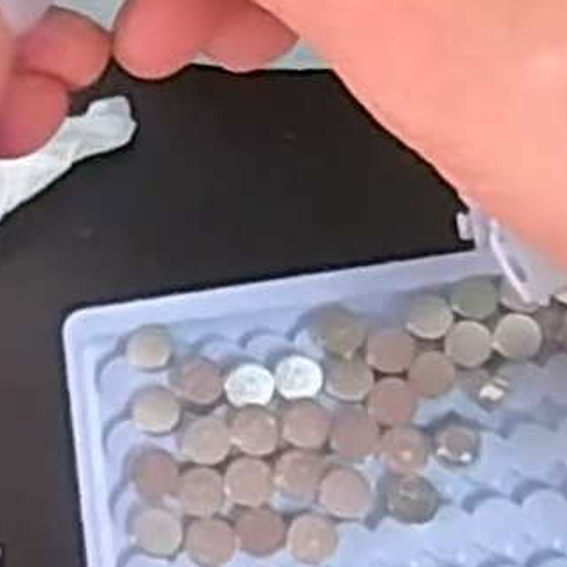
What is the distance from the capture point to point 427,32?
0.139 metres

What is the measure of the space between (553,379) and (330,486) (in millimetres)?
59

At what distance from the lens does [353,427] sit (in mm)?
305

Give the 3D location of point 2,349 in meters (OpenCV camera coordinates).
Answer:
(-0.068, 0.016, 0.317)

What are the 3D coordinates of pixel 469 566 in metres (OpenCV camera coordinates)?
(0.043, 0.065, 0.303)

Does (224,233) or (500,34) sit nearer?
(500,34)

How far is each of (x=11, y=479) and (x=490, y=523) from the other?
0.112 m

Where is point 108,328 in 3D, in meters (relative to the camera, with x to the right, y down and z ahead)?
(-0.042, 0.011, 0.316)

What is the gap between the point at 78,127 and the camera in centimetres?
32.3

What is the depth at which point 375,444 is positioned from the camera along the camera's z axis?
0.304 m

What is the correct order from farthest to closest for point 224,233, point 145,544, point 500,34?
1. point 224,233
2. point 145,544
3. point 500,34

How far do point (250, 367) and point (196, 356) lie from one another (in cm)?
1.4

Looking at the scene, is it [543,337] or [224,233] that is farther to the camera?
[224,233]

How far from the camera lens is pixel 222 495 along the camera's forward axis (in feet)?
0.988

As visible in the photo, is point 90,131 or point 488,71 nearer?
point 488,71

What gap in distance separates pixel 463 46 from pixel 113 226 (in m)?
0.217

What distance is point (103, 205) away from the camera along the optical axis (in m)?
0.343

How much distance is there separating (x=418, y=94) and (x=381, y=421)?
0.171m

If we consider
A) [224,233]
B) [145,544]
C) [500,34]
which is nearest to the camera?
[500,34]

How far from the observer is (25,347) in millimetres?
318

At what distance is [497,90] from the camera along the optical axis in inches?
5.43

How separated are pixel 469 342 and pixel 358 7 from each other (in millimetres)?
174

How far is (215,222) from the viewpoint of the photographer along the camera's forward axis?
350mm
